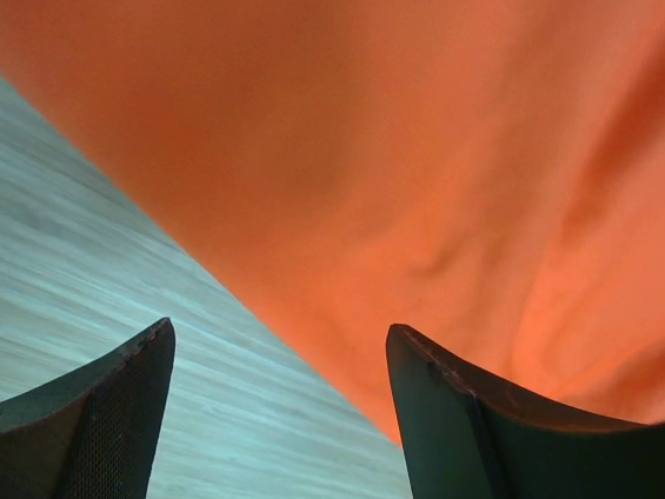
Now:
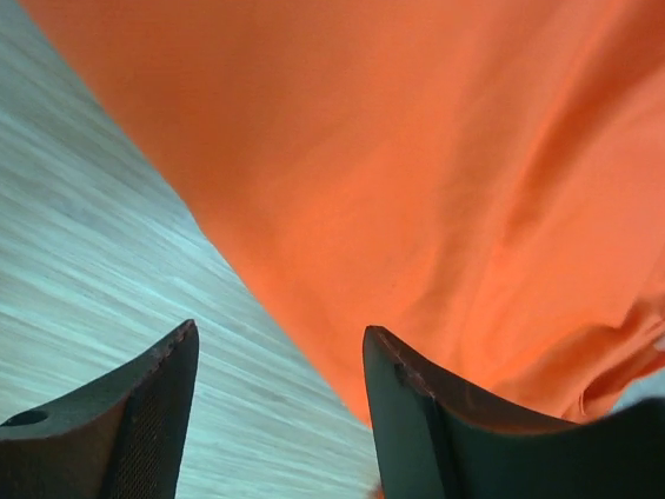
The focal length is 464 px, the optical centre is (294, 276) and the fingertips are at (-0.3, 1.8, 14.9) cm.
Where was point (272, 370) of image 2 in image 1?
[288, 385]
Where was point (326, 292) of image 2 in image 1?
[341, 304]
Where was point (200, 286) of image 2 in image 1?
[195, 299]
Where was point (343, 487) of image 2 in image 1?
out of view
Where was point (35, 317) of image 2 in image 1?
[15, 332]
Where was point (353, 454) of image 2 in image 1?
[389, 470]
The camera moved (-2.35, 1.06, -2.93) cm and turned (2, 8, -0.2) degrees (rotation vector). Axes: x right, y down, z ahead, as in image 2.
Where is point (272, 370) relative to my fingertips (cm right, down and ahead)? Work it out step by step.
Same point in image 1: (288, 385)
Lens distortion: small
Corrected for the turn = (288, 385) rotated by (-2, -8, 0.2) degrees = (222, 404)
Disparity in x = 222 - 272 = -50 px
Pixels from centre = 222 - 294 = -72 px
Depth = (focal length * move right - pixels from centre * move ahead) / disparity = (464 * (-2.35) - (-72) * (-2.93)) / (-50) = (-1090.4 - 210.96) / (-50) = -1301.36 / (-50) = 26.0 cm
Right of the camera = (x - centre x) * depth / focal length = (272 - 294) * 26.0 / 464 = -1.2 cm
Down from the camera = (y - centre y) * depth / focal length = (370 - 276) * 26.0 / 464 = 5.3 cm
From the fingertips = (right, down, depth) - fingertips = (-1.2, 5.3, 26.0) - (-0.3, 1.8, 14.9) = (-0.9, 3.5, 11.1) cm
Would the fingertips close on that exact spot? no
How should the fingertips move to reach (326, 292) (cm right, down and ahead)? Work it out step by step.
Same point in image 1: (341, 304)
Lens distortion: small
Corrected for the turn = (341, 304) rotated by (-2, -8, 0.2) degrees = (276, 320)
Disparity in x = 276 - 326 = -50 px
Pixels from centre = 276 - 294 = -18 px
Depth = (focal length * move right - pixels from centre * move ahead) / disparity = (464 * (-2.35) - (-18) * (-2.93)) / (-50) = (-1090.4 - 52.74) / (-50) = -1143.14 / (-50) = 22.9 cm
Right of the camera = (x - centre x) * depth / focal length = (326 - 294) * 22.9 / 464 = 1.6 cm
Down from the camera = (y - centre y) * depth / focal length = (292 - 276) * 22.9 / 464 = 0.8 cm
From the fingertips = (right, down, depth) - fingertips = (1.6, 0.8, 22.9) - (-0.3, 1.8, 14.9) = (1.9, -1.0, 8.0) cm
Would the fingertips close on that exact spot? no
